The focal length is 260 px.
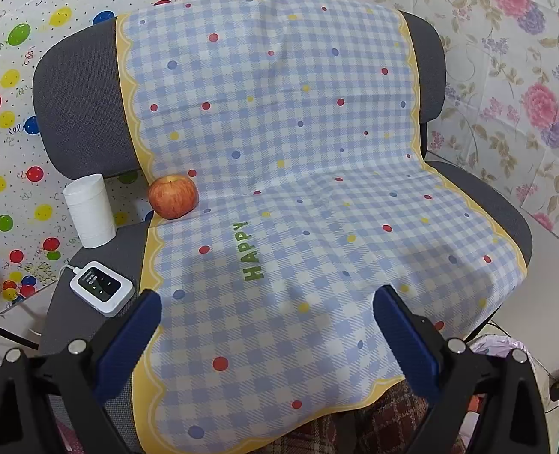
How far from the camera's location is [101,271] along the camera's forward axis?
29.7cm

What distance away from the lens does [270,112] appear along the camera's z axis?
0.415 meters

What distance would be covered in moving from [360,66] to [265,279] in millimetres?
420

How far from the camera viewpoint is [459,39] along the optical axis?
1.387ft

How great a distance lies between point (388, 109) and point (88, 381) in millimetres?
586

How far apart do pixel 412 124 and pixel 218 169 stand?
43.3cm

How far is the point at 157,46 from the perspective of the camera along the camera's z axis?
0.996 ft

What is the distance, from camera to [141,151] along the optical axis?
37.4 cm

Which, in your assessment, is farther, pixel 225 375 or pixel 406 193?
pixel 406 193

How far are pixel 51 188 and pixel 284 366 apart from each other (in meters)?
0.569

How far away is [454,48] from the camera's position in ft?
1.474

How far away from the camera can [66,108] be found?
0.938 ft

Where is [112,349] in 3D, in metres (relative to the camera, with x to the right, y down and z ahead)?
(-0.052, 0.039, 0.064)

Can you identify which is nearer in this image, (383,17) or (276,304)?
(276,304)

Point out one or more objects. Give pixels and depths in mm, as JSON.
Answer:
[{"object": "grey chair", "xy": [75, 101], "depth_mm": 288}, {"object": "red apple", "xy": [173, 196], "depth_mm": 382}, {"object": "blue checked cloth", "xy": [289, 187], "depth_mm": 465}, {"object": "white paper roll", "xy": [90, 211], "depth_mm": 327}]

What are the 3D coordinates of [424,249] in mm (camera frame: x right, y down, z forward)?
(203, 33, 329)

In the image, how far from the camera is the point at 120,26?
0.885 feet
